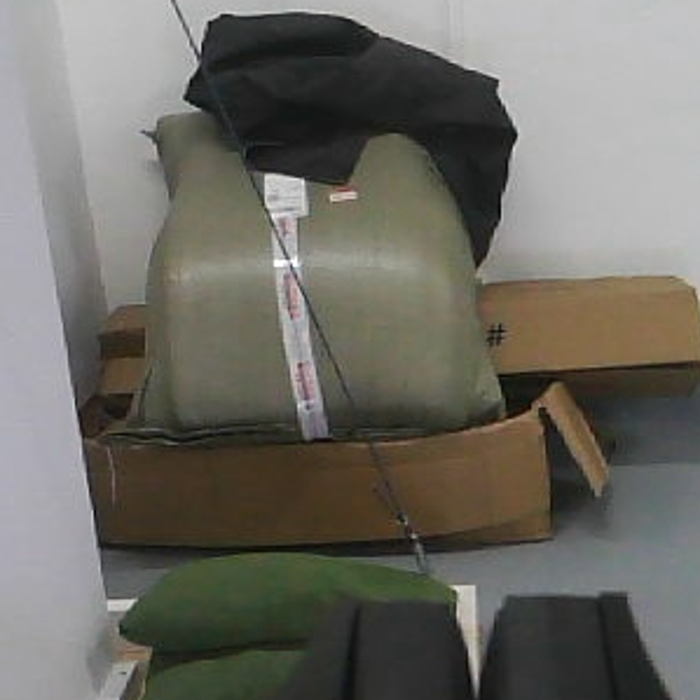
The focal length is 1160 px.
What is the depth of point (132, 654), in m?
1.74
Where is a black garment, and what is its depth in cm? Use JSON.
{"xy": [305, 85], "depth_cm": 203.8}
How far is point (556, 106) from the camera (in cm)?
234.9
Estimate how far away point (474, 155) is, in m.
2.16
